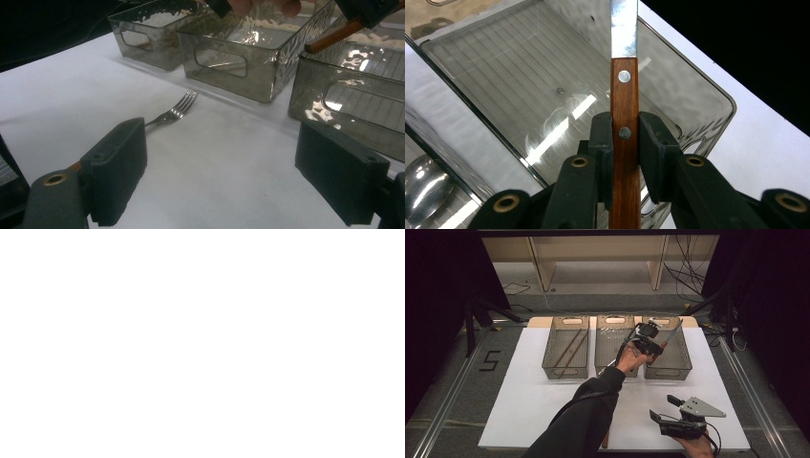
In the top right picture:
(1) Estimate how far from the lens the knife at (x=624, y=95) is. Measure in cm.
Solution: Roughly 8.7 centimetres.
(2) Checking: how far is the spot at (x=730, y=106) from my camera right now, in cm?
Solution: It's 17.4 centimetres away.
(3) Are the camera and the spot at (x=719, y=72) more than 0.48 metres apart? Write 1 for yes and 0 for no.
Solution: 0
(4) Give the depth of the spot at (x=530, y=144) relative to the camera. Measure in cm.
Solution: Roughly 19.4 centimetres from the viewpoint.
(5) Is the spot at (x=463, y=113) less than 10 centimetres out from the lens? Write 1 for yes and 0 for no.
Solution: 0
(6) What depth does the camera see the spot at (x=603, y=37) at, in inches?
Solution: The camera is 9.3 inches from the spot at (x=603, y=37).
